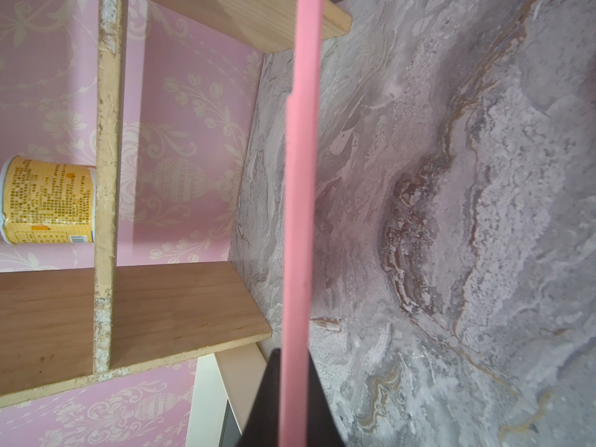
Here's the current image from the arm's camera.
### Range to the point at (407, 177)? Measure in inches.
8.4 in

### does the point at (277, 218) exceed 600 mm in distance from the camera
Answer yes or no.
No

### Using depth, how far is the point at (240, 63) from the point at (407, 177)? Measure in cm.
39.2 cm

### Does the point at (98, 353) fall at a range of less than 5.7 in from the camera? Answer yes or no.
No

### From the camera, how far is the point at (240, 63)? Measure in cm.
45.1 cm

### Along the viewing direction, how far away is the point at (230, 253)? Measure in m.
0.527 m

